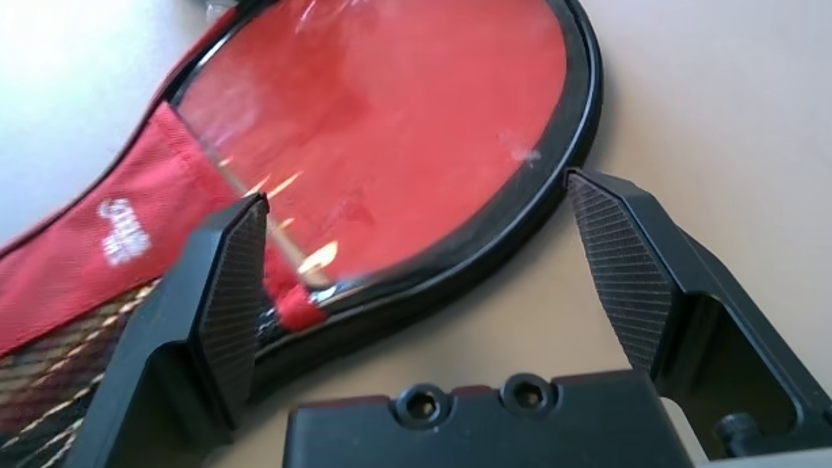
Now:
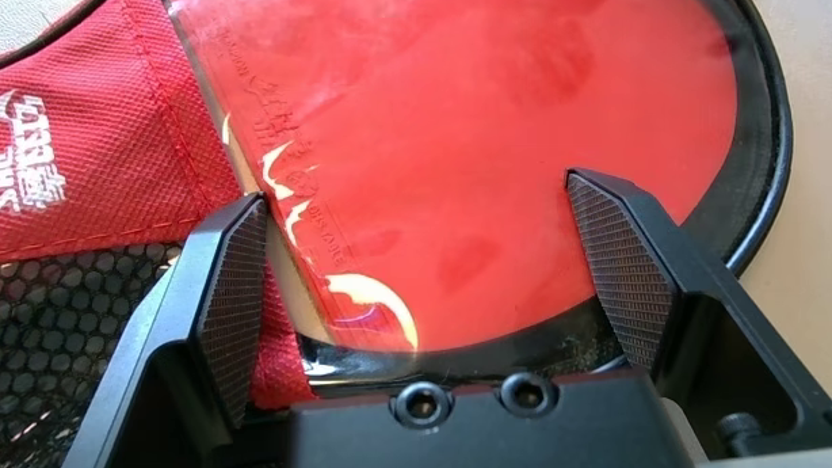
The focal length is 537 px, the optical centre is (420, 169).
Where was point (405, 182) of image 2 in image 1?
[394, 195]
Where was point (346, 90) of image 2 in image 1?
[345, 151]
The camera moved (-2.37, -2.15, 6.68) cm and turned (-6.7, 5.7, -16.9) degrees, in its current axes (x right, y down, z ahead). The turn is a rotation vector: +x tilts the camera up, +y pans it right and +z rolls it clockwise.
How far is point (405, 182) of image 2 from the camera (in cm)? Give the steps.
In image 1: (394, 195)
Lens distortion: small
Corrected for the turn = (394, 195) rotated by (6.7, -5.7, 16.9) degrees = (343, 116)
Disparity in y = 116 − 182 = -66 px
Pixels from centre = 116 − 169 = -53 px
Depth = (focal length × move down − pixels from centre × move ahead) / disparity = (537 × (-2.15) − (-53) × 6.68) / (-66) = (-1154.55 − (-354.04)) / (-66) = -800.51 / (-66) = 12.1 cm
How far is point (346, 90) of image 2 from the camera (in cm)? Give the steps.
In image 1: (345, 151)
Lens distortion: small
Corrected for the turn = (345, 151) rotated by (6.7, -5.7, 16.9) degrees = (307, 58)
Disparity in x = 307 − 346 = -39 px
Pixels from centre = 307 − 420 = -113 px
Depth = (focal length × move right − pixels from centre × move ahead) / disparity = (537 × (-2.37) − (-113) × 6.68) / (-39) = (-1272.69 − (-754.84)) / (-39) = -517.85 / (-39) = 13.3 cm
